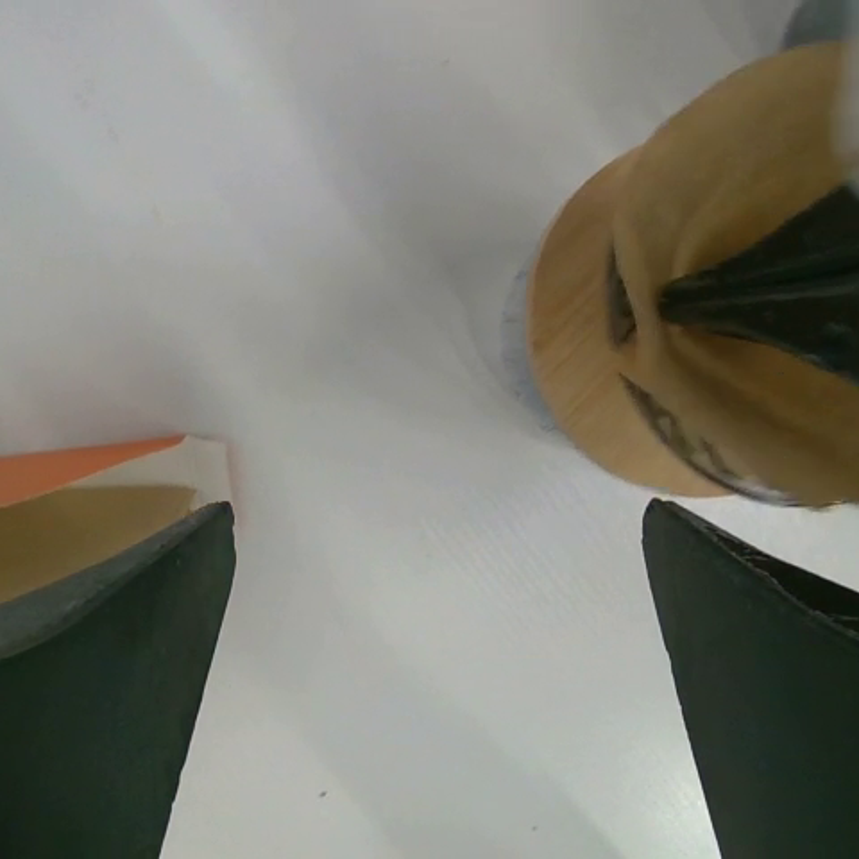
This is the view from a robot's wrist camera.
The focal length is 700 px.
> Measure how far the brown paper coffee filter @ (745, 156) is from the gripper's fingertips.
11.7 centimeters
